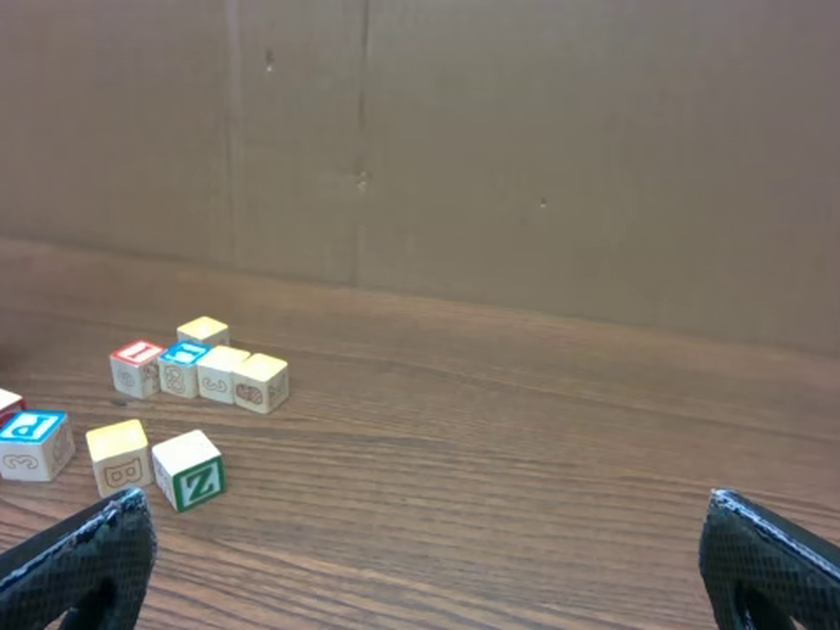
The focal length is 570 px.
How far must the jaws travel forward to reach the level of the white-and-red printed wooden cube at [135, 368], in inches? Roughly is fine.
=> Roughly 11 in
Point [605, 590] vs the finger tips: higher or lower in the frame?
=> Lower
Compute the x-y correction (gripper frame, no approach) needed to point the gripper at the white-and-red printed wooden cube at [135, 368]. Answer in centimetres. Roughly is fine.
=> Left: 21 cm and down: 14 cm
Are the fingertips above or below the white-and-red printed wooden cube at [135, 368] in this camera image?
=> Below
